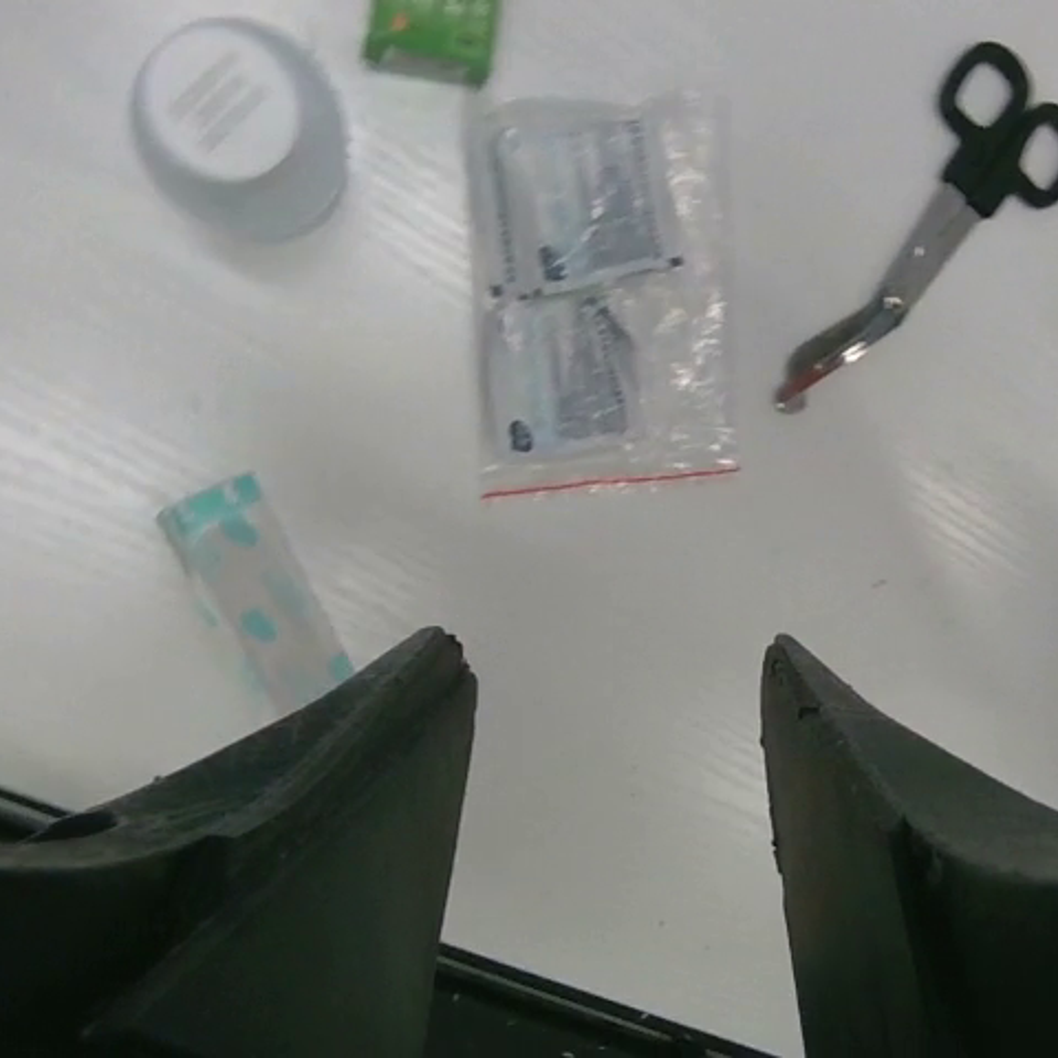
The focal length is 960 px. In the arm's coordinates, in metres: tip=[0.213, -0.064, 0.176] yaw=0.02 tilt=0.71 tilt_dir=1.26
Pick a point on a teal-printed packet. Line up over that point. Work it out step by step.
Teal-printed packet: at (256, 600)
Where the gripper would land: (491, 474)
Error right in the image ≈ -0.075 m
Error up in the image ≈ -0.037 m
Image right, in the arm's axes = (cos(yaw), sin(yaw)) = (cos(0.02), sin(0.02)) = (1.000, 0.020)
Image up, in the arm's axes = (-sin(yaw), cos(yaw)) = (-0.020, 1.000)
Move = error right * image right + error up * image up = -0.075 * (1.000, 0.020) + (-0.037) * (-0.020, 1.000) = (-0.074, -0.038) m
Target = tip + move = (0.213, -0.064) + (-0.074, -0.038) = (0.139, -0.102) m
Length of the move = sqrt((-0.074)^2 + (-0.038)^2) = 0.083 m
Lined up to begin with (within 0.02 m)? 0.083 >= 0.02, so no
